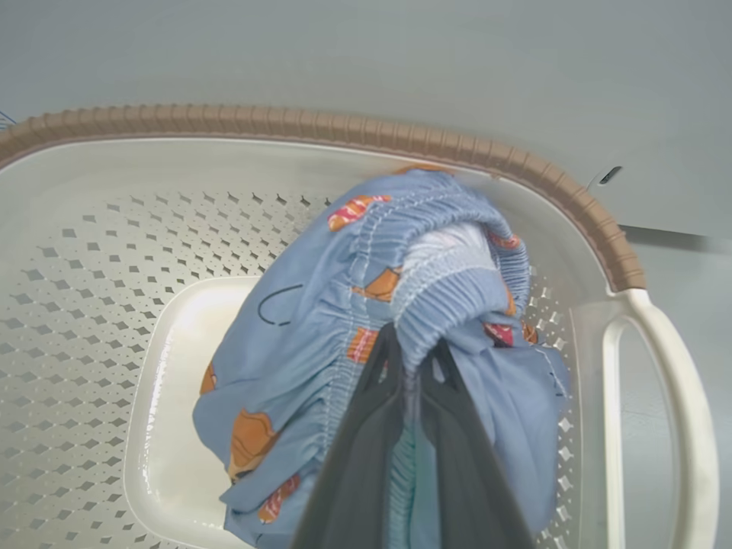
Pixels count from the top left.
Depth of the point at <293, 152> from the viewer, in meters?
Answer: approx. 0.161 m
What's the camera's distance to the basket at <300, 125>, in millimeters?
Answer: approx. 152 mm
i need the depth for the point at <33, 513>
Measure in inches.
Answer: approx. 7.6 in
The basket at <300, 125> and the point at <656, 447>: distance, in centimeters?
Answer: approx. 30.4 cm
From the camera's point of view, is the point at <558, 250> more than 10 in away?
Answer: no
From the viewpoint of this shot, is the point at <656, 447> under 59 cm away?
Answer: yes
